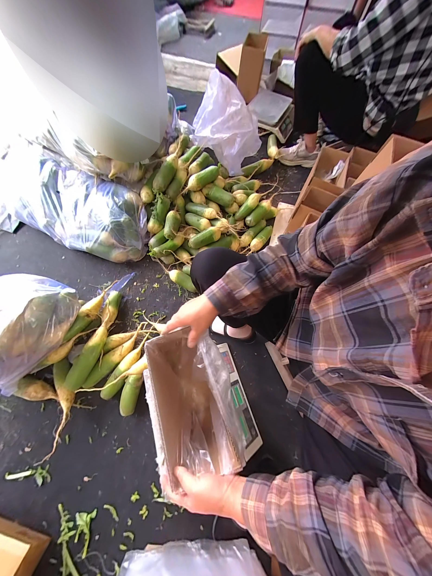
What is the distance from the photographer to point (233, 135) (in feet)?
2.672

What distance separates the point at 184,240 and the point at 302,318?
0.603 m

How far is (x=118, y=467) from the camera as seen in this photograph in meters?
0.584

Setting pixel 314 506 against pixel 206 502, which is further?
pixel 206 502

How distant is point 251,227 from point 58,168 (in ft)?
3.046

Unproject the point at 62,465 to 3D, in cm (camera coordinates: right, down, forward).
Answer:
(-49.3, 57.1, 59.2)

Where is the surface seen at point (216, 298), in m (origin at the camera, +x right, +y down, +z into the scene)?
(0.001, 0.019, 0.340)

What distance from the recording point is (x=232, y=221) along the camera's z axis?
2.924ft

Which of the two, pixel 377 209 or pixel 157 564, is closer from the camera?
pixel 377 209

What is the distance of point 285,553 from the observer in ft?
0.782

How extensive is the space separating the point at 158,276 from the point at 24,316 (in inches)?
17.49

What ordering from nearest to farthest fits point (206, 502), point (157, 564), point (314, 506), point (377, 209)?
point (377, 209) < point (314, 506) < point (206, 502) < point (157, 564)

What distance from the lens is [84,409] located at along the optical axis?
25.26 inches

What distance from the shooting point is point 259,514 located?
0.264 metres

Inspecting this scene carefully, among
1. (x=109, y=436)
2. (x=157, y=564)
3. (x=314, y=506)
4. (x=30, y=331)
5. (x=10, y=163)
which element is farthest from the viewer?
(x=10, y=163)

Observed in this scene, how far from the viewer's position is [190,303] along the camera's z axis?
374mm

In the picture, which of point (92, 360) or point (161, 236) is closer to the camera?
point (92, 360)

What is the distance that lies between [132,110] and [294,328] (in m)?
0.983

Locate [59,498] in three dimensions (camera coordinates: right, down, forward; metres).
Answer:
(-0.480, 0.644, 0.563)

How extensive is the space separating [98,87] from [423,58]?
4.228ft

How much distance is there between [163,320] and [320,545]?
663mm

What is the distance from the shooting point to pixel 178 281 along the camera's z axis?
2.591 feet

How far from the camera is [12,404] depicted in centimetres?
65.7
